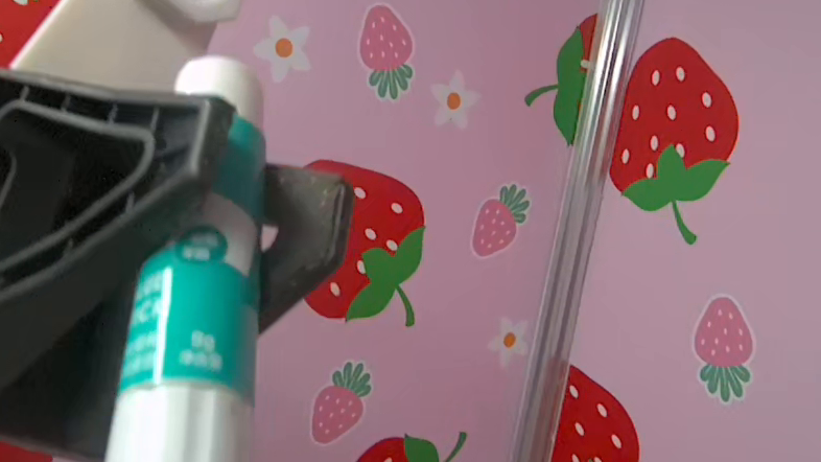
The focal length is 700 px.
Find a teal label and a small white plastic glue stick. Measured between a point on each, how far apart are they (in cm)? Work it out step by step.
Teal label: pixel (196, 282), depth ≈ 10.6 cm
Small white plastic glue stick: pixel (176, 461), depth ≈ 8.6 cm
Offset in the image plane ≈ 1.8 cm
Depth offset = 10.6 − 8.6 = 2.0 cm
Total distance = √(offset in the image plane² + depth offset²) = √(1.8² + 2.0²) = 2.7 cm
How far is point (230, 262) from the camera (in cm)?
11.1
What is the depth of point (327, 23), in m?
0.712
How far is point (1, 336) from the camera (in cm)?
12.3
